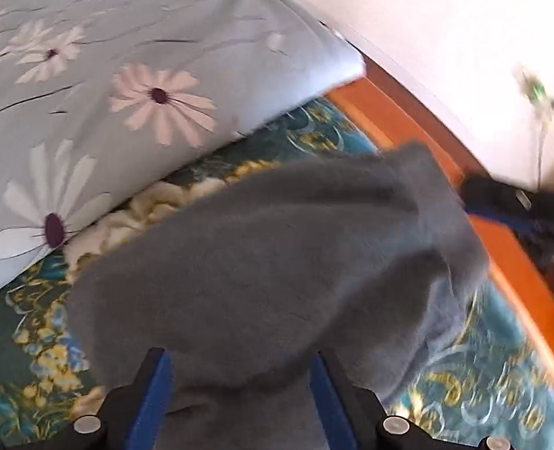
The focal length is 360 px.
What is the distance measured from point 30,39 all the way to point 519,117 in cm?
149.2

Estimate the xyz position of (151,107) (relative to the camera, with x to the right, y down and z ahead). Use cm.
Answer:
(-15.3, -15.0, 41.2)

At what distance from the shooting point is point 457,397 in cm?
36.6

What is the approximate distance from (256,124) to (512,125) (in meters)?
1.182

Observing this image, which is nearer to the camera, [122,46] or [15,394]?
[15,394]

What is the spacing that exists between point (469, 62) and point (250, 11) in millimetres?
1054

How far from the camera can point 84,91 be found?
1.290ft

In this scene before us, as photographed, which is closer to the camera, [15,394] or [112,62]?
[15,394]

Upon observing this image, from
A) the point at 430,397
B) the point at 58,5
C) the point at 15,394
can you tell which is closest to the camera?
the point at 15,394

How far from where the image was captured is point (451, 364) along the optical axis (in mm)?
385

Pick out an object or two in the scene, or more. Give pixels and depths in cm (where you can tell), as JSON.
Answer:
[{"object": "grey fleece garment", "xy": [261, 259]}, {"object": "light blue daisy quilt", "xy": [27, 84], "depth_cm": 38.2}]

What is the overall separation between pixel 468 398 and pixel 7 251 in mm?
581

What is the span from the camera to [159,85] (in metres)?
0.426

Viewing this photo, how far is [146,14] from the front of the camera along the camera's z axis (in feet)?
1.631

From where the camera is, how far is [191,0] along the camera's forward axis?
1.765 feet

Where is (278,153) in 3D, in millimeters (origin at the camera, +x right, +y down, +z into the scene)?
(3, -102, 503)

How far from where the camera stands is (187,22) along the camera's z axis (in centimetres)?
49.8

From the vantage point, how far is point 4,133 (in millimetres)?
339
